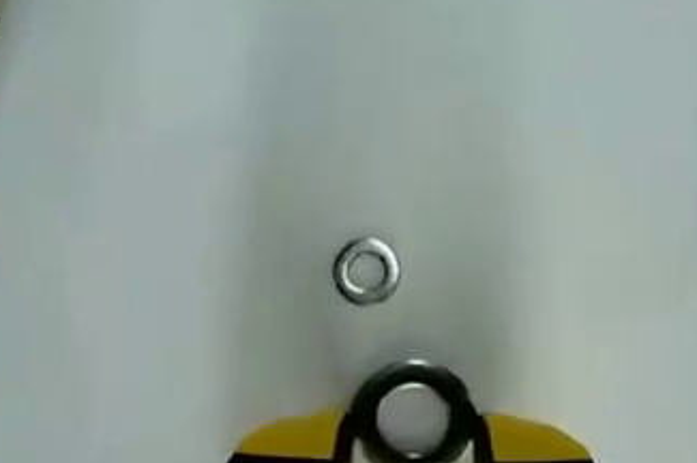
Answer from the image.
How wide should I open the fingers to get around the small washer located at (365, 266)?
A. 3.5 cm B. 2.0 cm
B
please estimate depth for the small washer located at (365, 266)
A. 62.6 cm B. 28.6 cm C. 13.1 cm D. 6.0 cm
C
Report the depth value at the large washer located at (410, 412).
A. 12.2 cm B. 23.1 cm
A
